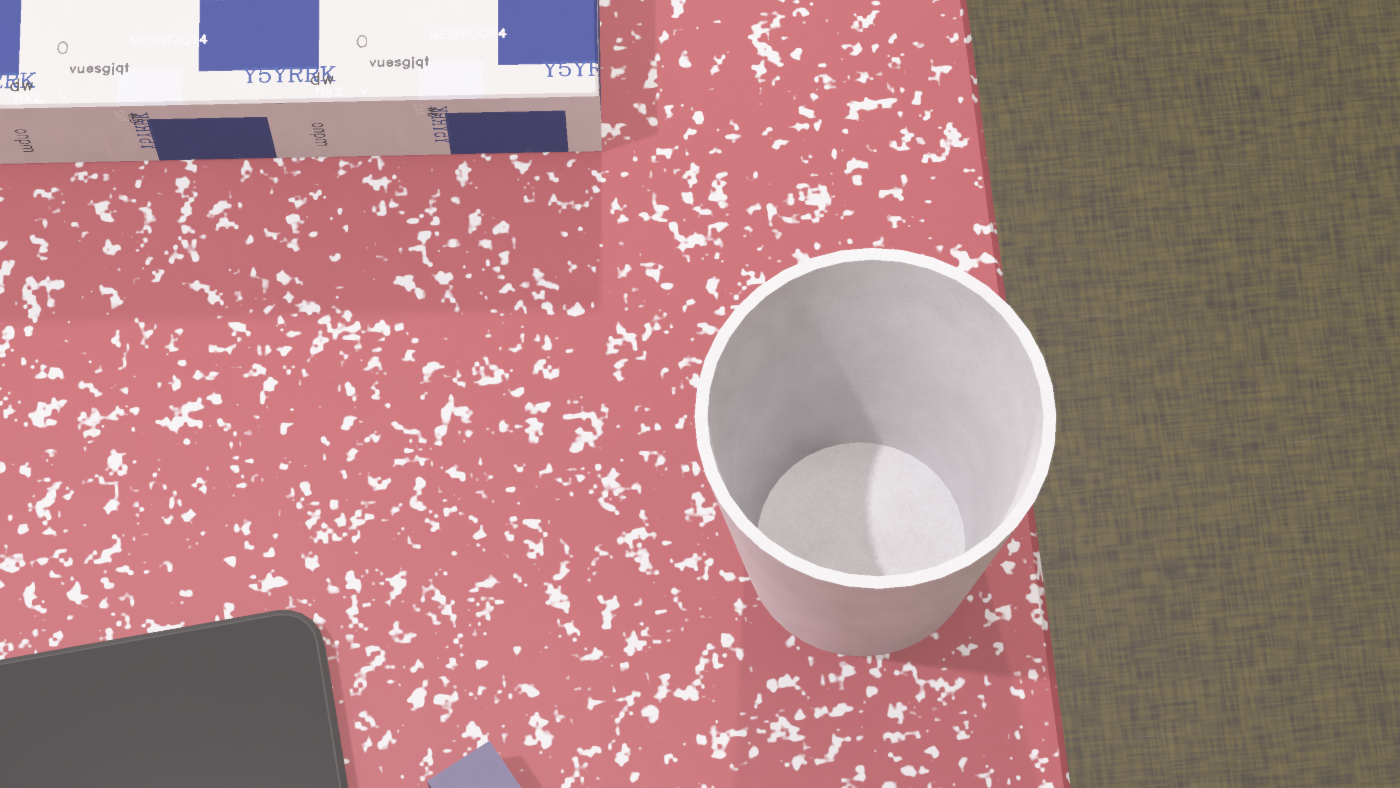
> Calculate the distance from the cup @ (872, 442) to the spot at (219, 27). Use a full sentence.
A string stretched from the cup @ (872, 442) to the spot at (219, 27) would measure 8.0 in.
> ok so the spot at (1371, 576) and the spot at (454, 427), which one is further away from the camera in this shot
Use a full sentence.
Of the spot at (1371, 576) and the spot at (454, 427), the one with the larger depth is the spot at (1371, 576).
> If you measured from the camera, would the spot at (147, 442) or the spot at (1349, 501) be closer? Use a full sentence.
Between the spot at (1349, 501) and the spot at (147, 442), the nearer to the camera turns out to be the spot at (147, 442).
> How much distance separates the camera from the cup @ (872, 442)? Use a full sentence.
The cup @ (872, 442) has a depth from the camera of 42.4 in.
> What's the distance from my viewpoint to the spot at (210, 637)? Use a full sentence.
Measured from the camera, the spot at (210, 637) is 41.5 in away.
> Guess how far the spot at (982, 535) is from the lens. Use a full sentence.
From the viewpoint of this photo, the spot at (982, 535) is 40.9 in away.
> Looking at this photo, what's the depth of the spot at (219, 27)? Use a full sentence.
The spot at (219, 27) is at a depth of 42.6 in.
